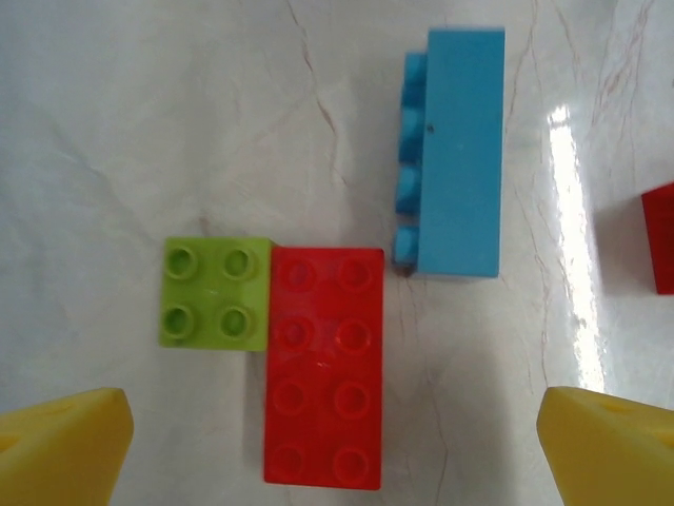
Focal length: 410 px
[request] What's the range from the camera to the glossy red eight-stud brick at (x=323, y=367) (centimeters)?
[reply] 11
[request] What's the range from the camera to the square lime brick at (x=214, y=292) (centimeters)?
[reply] 12
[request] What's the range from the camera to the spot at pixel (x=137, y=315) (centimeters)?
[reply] 14
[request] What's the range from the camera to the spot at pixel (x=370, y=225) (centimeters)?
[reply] 13
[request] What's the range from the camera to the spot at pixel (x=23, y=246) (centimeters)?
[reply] 14
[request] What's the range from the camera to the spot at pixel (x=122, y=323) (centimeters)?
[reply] 14
